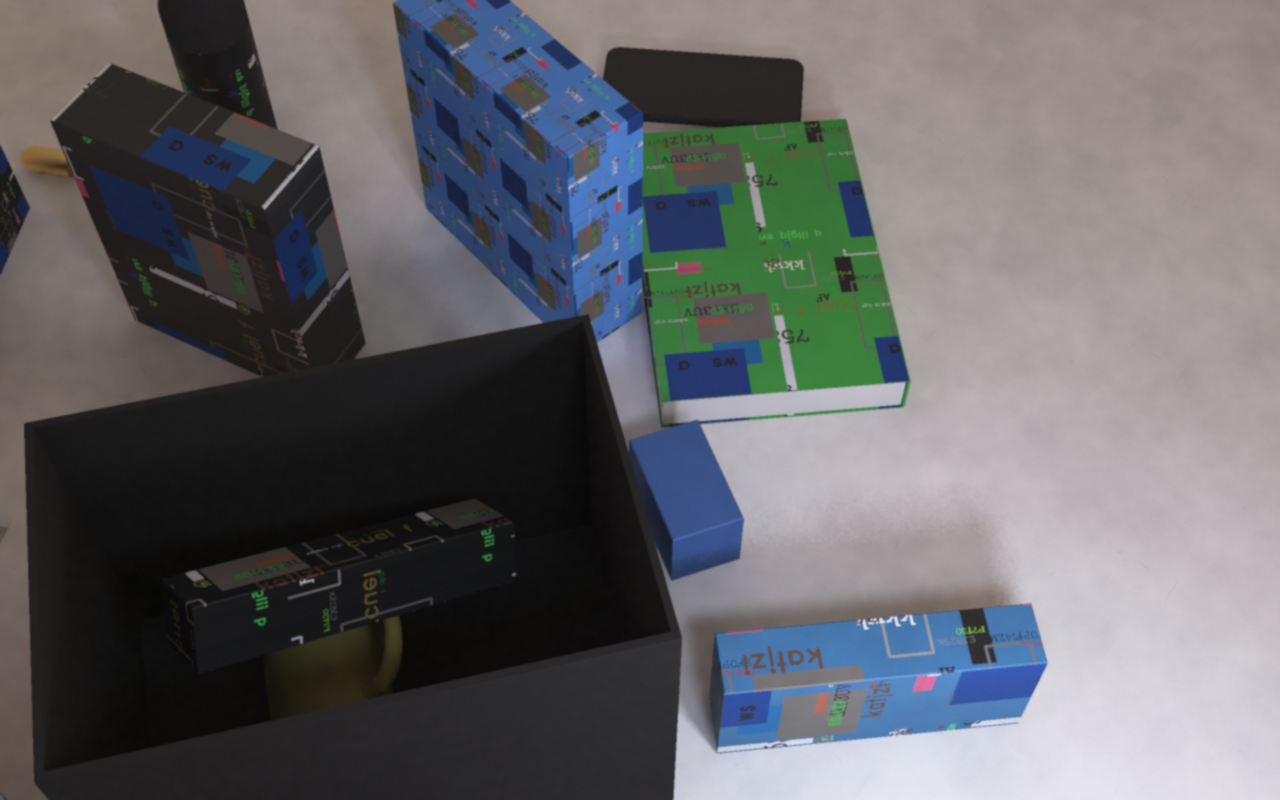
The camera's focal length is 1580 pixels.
Operator: how far away is the surface at x=569, y=511 from the camera in this shot
(a) 1013 mm (b) 577 mm
Robot: (a) 1013 mm
Operator: Is the plug located at x=45, y=161 less than 2000 mm away from where the picture was taken?
(a) Yes (b) No
Robot: (a) Yes
Operator: I'm wondering how far the surface at x=69, y=652 is from the plug located at x=45, y=161.
(a) 264 mm (b) 531 mm
Robot: (b) 531 mm
Operator: What is the depth value of the surface at x=804, y=647?
(a) 1900 mm (b) 418 mm (c) 891 mm
Robot: (c) 891 mm
